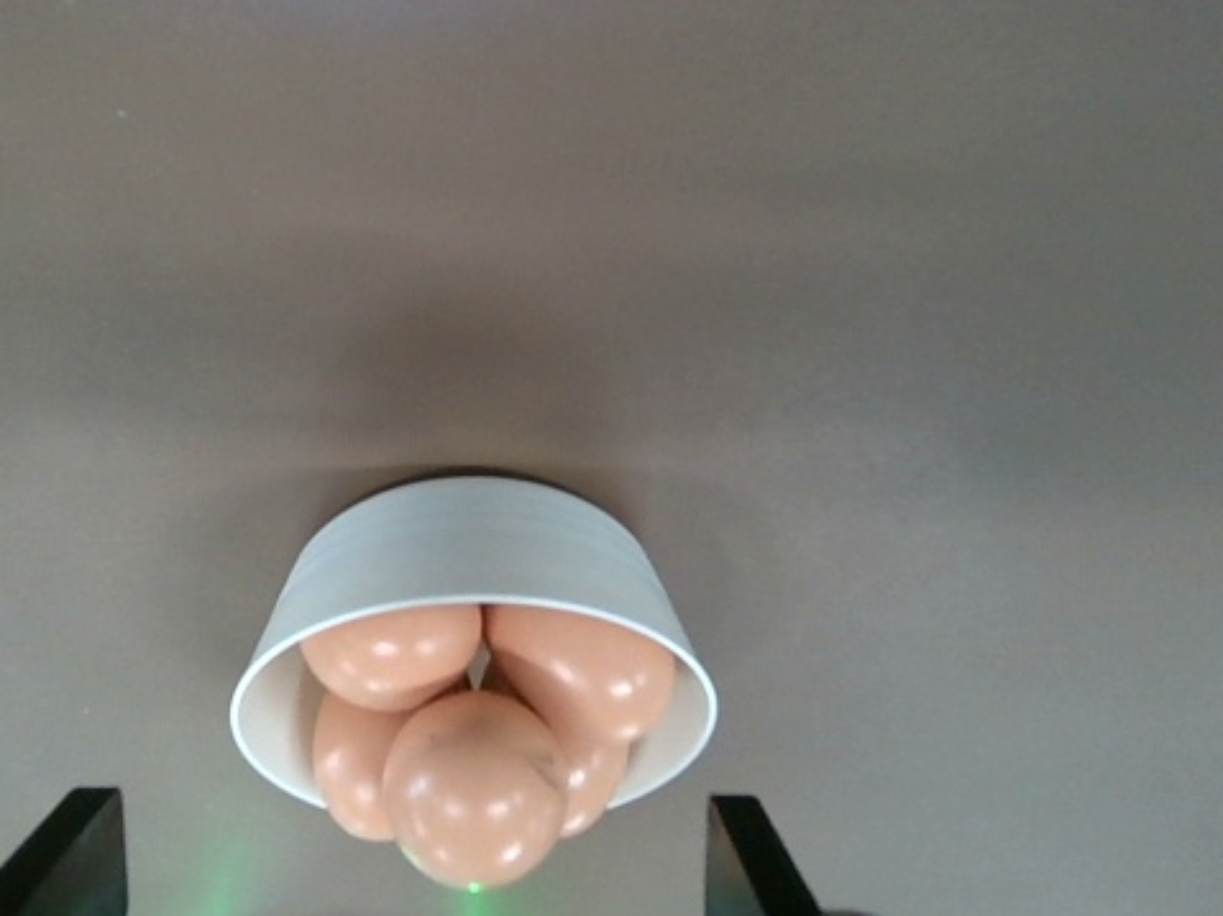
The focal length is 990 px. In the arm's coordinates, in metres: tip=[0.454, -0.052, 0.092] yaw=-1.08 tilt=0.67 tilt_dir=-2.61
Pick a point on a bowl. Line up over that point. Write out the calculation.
Bowl: pixel (482, 543)
Spot straight below the gripper: (424, 576)
Gap right in the image ~ 0.012 m
Gap up in the image ~ -0.007 m (measured parallel to the ground, though from here the point appears above the landing spot)
Image right, in the arm's axes = (cos(yaw), sin(yaw)) = (cos(-1.08), sin(-1.08)) = (0.471, -0.882)
Image up, in the arm's axes = (-sin(yaw), cos(yaw)) = (0.882, 0.471)
Move = gap right * image right + gap up * image up = 0.012 * (0.471, -0.882) + (-0.007) * (0.882, 0.471) = (-0.001, -0.014) m
New position = tip + move = (0.454, -0.052) + (-0.001, -0.014) = (0.453, -0.066) m
Distance to move = sqrt((-0.001)**2 + (-0.014)**2) = 0.014 m
Lined up already (within 0.02 m)? 0.014 < 0.02, so yes
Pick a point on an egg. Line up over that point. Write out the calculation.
Egg: pixel (474, 786)
Spot straight below the gripper: (424, 576)
Gap right in the image ~ 0.009 m
Gap up in the image ~ -0.039 m
Image right, in the arm's axes = (cos(yaw), sin(yaw)) = (cos(-1.08), sin(-1.08)) = (0.471, -0.882)
Image up, in the arm's axes = (-sin(yaw), cos(yaw)) = (0.882, 0.471)
Move = gap right * image right + gap up * image up = 0.009 * (0.471, -0.882) + (-0.039) * (0.882, 0.471) = (-0.030, -0.026) m
New position = tip + move = (0.454, -0.052) + (-0.030, -0.026) = (0.424, -0.078) m
Distance to move = sqrt((-0.030)**2 + (-0.026)**2) = 0.040 m
Lined up already (within 0.02 m)? 0.040 >= 0.02, so no
